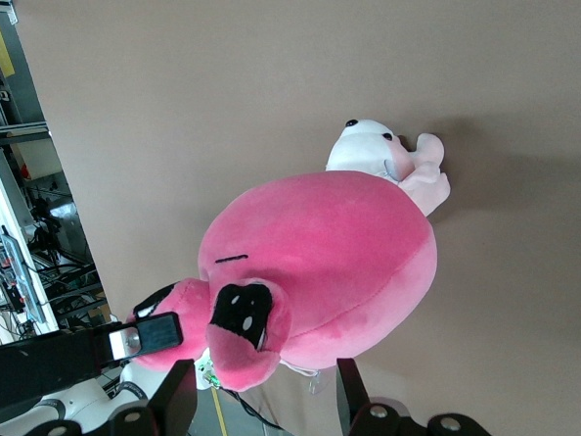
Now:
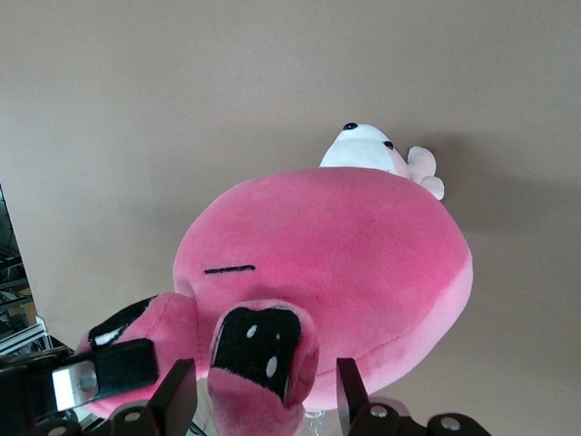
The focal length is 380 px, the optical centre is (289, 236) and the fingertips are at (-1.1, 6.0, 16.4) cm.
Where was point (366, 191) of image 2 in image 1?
[336, 191]
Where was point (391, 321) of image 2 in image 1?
[351, 293]
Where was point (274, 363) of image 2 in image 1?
[250, 321]
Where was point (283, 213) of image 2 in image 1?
[269, 213]
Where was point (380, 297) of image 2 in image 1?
[341, 274]
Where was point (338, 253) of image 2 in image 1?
[308, 242]
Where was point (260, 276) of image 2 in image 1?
[251, 262]
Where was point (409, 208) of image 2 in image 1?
[370, 203]
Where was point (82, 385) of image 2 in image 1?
[130, 343]
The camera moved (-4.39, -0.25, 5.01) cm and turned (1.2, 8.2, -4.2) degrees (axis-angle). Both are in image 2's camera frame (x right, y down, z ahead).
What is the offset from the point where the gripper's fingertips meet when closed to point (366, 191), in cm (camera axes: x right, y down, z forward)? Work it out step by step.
In image 1: (336, 191)
Lens distortion: small
Without the rotation = (336, 191) rotated by (-1.2, -8.2, 4.2) degrees = (284, 201)
Shift in x = 284 - 366 = -82 px
Pixels from centre = 284 - 289 = -5 px
Depth = (focal length * move right - pixels from centre * move ahead) / shift = (380 * (-4.39) - (-5) * 5.01) / (-82) = (-1668.2 - (-25.05)) / (-82) = -1643.15 / (-82) = 20.0 cm
Right of the camera = (x - centre x) * depth / focal length = (366 - 289) * 20.0 / 380 = 4.1 cm
Down from the camera = (y - centre y) * depth / focal length = (191 - 236) * 20.0 / 380 = -2.4 cm
From the fingertips = (right, down, depth) - fingertips = (4.1, -2.4, 20.0) - (-1.1, 6.0, 16.4) = (5.2, -8.4, 3.6) cm
If I closed now, would that point be between the fingertips? no
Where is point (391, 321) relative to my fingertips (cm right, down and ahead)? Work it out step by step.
In image 1: (351, 293)
Lens distortion: small
Without the rotation = (351, 293) rotated by (-1.2, -8.2, 4.2) degrees = (292, 303)
Shift in x = 292 - 391 = -99 px
Pixels from centre = 292 - 289 = 3 px
Depth = (focal length * move right - pixels from centre * move ahead) / shift = (380 * (-4.39) - 3 * 5.01) / (-99) = (-1668.2 - 15.03) / (-99) = -1683.23 / (-99) = 17.0 cm
Right of the camera = (x - centre x) * depth / focal length = (391 - 289) * 17.0 / 380 = 4.6 cm
Down from the camera = (y - centre y) * depth / focal length = (321 - 236) * 17.0 / 380 = 3.8 cm
From the fingertips = (right, down, depth) - fingertips = (4.6, 3.8, 17.0) - (-1.1, 6.0, 16.4) = (5.7, -2.2, 0.6) cm
If I closed now, would that point be between the fingertips? no
